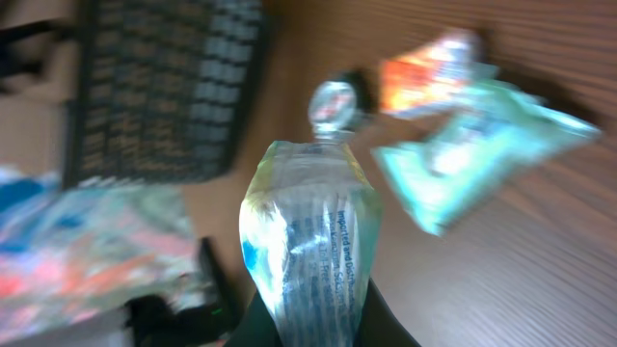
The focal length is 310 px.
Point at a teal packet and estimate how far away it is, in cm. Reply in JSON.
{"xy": [444, 172], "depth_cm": 22.2}
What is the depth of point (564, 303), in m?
0.187
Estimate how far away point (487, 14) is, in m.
0.242
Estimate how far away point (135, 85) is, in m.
0.449
